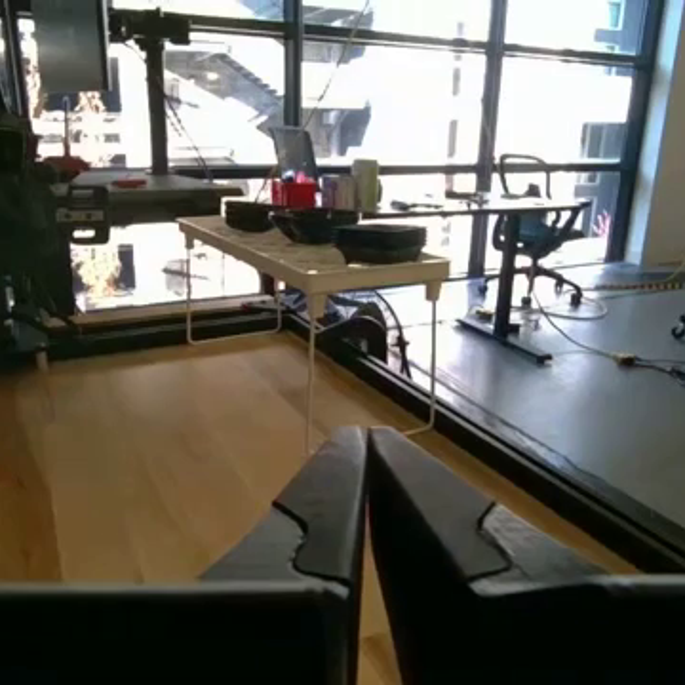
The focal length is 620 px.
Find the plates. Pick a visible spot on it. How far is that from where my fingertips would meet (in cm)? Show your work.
Where the fingertips would meet: pixel (373, 449), depth ~ 10.9 cm
Plates: pixel (381, 242), depth ~ 51.6 cm
Ahead = object depth - fingertip depth = 51.6 - 10.9 = 40.7 cm
Right of the fingertips ~ 4.6 cm
Down from the fingertips ~ -10.2 cm
Total distance = sqrt(ahead**2 + right**2 + down**2) = sqrt(40.7**2 + 4.6**2 + (-10.2)**2) = 42.2 cm
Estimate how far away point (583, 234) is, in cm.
393.5
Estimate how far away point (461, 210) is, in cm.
322.4
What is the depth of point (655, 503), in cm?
192.7
